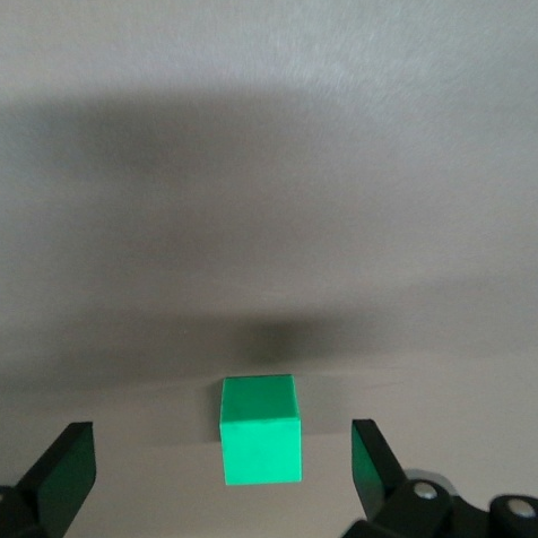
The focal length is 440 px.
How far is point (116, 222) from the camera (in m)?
0.192
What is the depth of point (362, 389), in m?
0.224
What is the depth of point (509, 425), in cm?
23.3
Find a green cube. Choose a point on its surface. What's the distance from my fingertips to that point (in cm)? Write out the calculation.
Where the fingertips would meet: at (223, 428), depth ≈ 16.4 cm
Green cube: at (260, 445), depth ≈ 19.2 cm
Ahead = object depth - fingertip depth = 19.2 - 16.4 = 2.8 cm
Right of the fingertips ≈ 1.4 cm
Down from the fingertips ≈ 1.8 cm
Total distance = √(ahead² + right² + down²) = √(2.8² + 1.4² + 1.8²) = 3.6 cm
